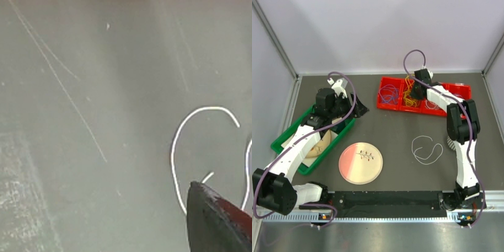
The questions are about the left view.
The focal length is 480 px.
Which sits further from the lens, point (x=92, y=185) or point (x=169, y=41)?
Point (x=169, y=41).
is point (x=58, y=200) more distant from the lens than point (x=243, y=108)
No.
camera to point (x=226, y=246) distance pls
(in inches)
4.2 in.
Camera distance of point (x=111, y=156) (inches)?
16.3 in.
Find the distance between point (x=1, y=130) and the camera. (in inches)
14.0 in.
